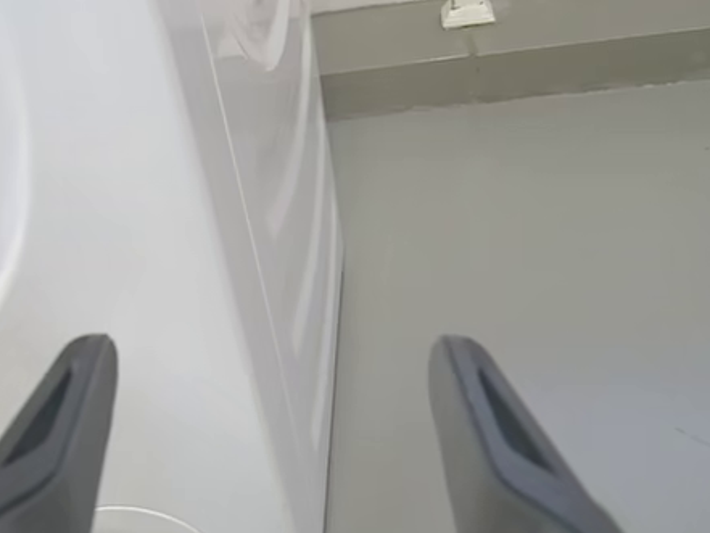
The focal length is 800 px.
Hey, which is nearer the camera, the spot at (659, 194) or the spot at (704, 300)? Answer in JSON.
=> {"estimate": "spot at (704, 300)"}
the spot at (192, 414) further than 10 in from cam
Answer in JSON.
=> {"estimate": true}
Tell me the distance from the camera to the spot at (432, 0). (in inches) Answer in JSON.
=> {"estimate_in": 44.5}
Find the distance between the spot at (144, 102) and the camera. (in inches) Answer in JSON.
=> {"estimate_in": 11.9}
What depth would a depth sensor at the camera report for the spot at (247, 356), in inches? Answer in JSON.
=> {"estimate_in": 15.4}
